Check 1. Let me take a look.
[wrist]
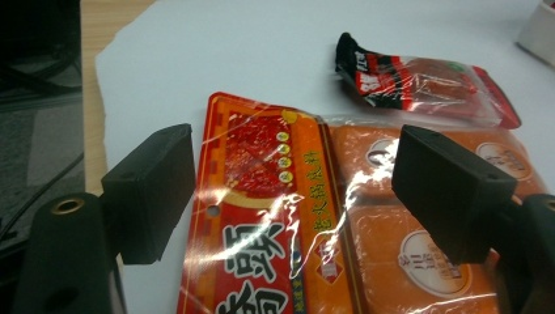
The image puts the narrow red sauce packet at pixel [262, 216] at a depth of 0.163 metres.
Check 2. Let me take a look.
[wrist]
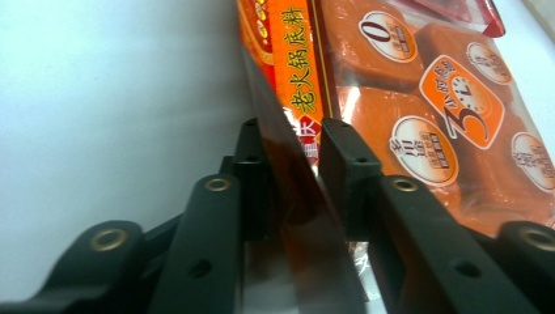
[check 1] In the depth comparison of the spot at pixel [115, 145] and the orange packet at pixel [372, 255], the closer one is the orange packet at pixel [372, 255].
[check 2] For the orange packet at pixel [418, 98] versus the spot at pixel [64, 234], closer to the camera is the spot at pixel [64, 234].
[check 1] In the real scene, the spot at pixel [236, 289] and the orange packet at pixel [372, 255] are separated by 0.071 metres, point to point.
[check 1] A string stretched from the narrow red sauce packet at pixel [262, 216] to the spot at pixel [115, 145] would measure 0.114 metres.
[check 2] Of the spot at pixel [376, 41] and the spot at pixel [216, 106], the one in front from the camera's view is the spot at pixel [216, 106].
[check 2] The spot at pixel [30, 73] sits 0.095 metres from the camera.
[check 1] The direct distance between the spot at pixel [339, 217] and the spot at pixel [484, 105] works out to 0.177 metres.
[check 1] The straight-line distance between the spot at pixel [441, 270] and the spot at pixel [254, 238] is 0.098 metres.
